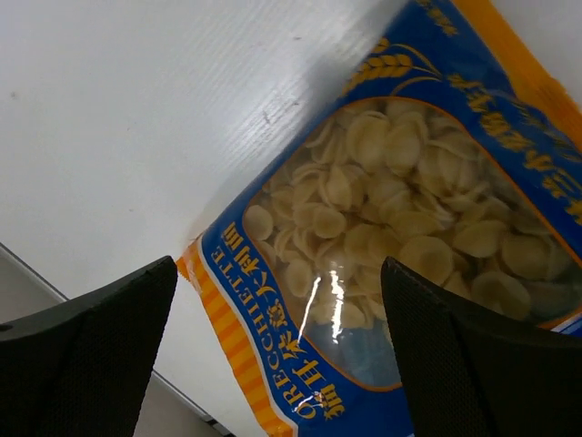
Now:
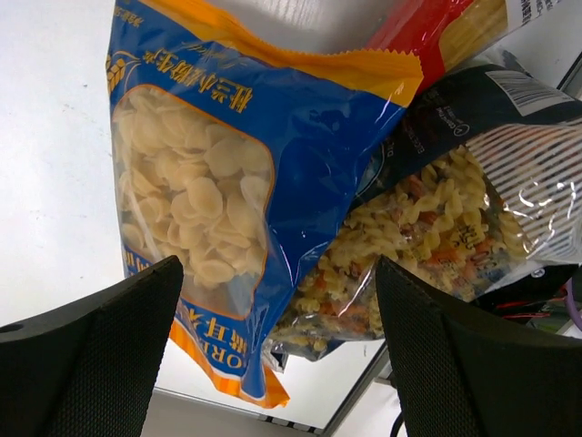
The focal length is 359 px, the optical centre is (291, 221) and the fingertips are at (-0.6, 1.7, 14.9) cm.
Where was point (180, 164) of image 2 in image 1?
[418, 209]
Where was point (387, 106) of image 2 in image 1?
out of view
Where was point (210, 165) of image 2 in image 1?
[458, 234]
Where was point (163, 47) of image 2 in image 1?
[480, 82]
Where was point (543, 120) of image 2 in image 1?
out of view
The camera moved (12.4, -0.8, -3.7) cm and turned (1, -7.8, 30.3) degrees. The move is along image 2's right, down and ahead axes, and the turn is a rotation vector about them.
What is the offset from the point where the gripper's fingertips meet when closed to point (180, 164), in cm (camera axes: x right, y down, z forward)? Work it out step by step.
Match in image 1: (418, 209)
Lens distortion: small
With the camera's turn undone = (418, 209) rotated by (-1, 7.8, -30.3) degrees = (450, 136)
Parallax in x = 450 − 180 = 270 px
Pixels from centre = 450 − 291 = 159 px
Depth = (focal length × move right − pixels from centre × move ahead) / parallax = (359 × 12.4 − 159 × (-3.7)) / 270 = (4451.6 − (-588.3)) / 270 = 5039.9 / 270 = 18.7 cm
Right of the camera = (x − centre x) × depth / focal length = (180 − 291) × 18.7 / 359 = -5.8 cm
Down from the camera = (y − centre y) × depth / focal length = (164 − 221) × 18.7 / 359 = -3.0 cm
Offset = (right, down, depth) − fingertips = (-5.8, -3.0, 18.7) − (-0.6, 1.7, 14.9) = (-5.2, -4.7, 3.8) cm
Between the fingers? no
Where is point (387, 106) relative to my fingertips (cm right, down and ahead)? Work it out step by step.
Match in image 1: out of view, so can't triangulate
Depth by eye ≈ 13.1 cm
Right of the camera = (x − centre x) × depth / focal length = (387 − 291) × 13.1 / 359 = 3.5 cm
Down from the camera = (y − centre y) × depth / focal length = (106 − 221) × 13.1 / 359 = -4.2 cm
Offset = (right, down, depth) − fingertips = (3.5, -4.2, 13.1) − (-0.6, 1.7, 14.9) = (4.1, -5.9, -1.8) cm
Between the fingers? no
